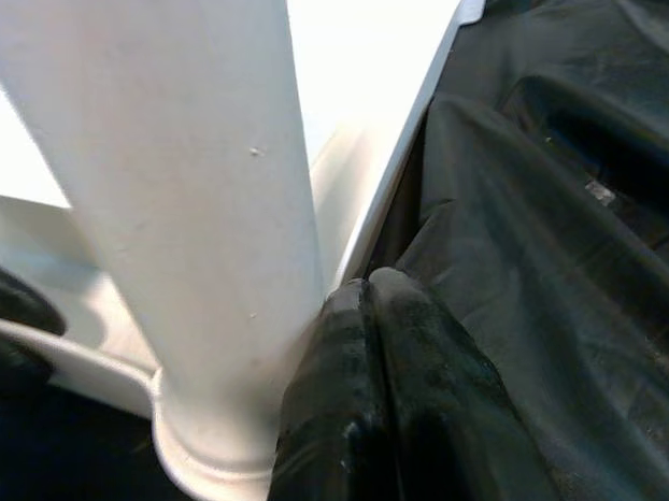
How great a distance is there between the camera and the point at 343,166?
0.601 ft

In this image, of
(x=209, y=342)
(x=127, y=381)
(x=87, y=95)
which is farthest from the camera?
(x=127, y=381)

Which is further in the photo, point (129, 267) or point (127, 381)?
point (127, 381)

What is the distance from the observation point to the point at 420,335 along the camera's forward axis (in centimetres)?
6.6

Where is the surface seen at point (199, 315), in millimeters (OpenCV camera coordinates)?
(-24, 12, 78)

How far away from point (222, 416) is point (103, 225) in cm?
5.0

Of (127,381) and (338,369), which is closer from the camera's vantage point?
(338,369)

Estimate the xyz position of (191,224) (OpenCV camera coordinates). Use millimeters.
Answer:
(-22, -4, 67)

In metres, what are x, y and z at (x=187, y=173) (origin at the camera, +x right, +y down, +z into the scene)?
(-0.021, -0.011, 0.064)

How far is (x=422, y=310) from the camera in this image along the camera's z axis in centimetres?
7.1

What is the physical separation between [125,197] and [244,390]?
47 mm

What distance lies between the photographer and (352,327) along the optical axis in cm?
7.2

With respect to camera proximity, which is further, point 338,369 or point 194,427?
point 194,427

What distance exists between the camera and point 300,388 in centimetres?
6.3

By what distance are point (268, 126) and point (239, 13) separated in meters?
0.016

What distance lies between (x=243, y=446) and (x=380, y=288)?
50mm

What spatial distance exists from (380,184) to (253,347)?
4.33 inches

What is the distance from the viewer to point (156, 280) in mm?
74

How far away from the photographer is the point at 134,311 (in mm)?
83

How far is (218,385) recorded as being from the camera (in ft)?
0.293

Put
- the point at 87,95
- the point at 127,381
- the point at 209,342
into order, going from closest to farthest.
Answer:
the point at 87,95
the point at 209,342
the point at 127,381

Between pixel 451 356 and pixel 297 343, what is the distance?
0.115ft

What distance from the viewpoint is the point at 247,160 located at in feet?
0.218
